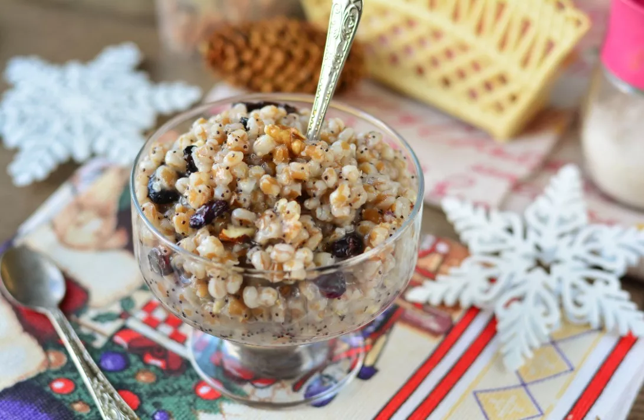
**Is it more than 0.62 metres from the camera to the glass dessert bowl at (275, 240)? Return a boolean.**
false

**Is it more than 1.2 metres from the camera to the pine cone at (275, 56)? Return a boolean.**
false

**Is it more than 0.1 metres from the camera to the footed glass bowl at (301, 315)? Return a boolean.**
true

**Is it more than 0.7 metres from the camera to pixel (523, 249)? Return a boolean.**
false

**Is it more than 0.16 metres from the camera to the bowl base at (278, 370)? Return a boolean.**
true

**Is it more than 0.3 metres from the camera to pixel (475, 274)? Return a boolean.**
true

